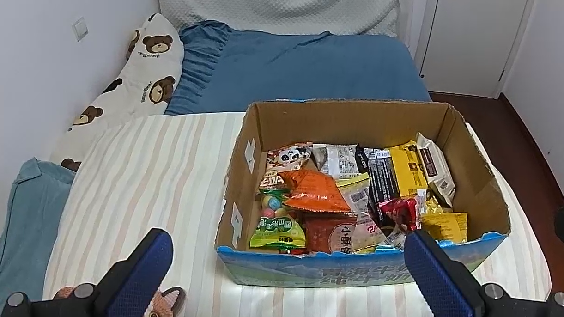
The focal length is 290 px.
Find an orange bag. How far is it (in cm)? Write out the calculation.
Location: (315, 192)
Edge pixels: (314, 212), (316, 170)
Apparent size = √((316 - 314)² + (212 - 170)²) = 42 px
Actual size ≈ 5.1 cm
Distance = focal length × actual size / apparent size = 290 × 5.1 / 42 = 35.2 cm
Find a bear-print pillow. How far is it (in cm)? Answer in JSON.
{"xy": [137, 83], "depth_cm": 109.1}
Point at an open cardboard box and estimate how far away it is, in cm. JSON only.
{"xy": [477, 157], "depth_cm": 33.3}
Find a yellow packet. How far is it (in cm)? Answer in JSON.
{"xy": [447, 225], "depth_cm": 31.4}
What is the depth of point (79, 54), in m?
0.874
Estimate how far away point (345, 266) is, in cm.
25.7
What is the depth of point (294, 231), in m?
0.344
